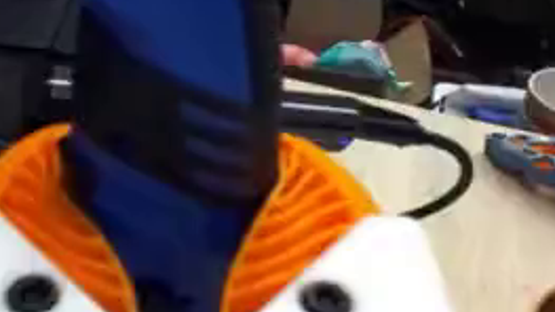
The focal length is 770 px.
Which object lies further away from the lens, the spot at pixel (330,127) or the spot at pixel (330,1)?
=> The spot at pixel (330,1).
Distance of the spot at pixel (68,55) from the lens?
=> Roughly 93.9cm.
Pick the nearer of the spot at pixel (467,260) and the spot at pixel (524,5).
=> The spot at pixel (467,260).
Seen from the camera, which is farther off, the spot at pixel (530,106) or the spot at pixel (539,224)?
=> The spot at pixel (530,106).
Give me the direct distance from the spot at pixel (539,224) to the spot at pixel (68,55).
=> Roughly 55.9cm.
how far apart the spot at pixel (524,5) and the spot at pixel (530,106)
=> Roughly 159.4cm.
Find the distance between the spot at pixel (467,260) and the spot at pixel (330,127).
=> Roughly 43.7cm.
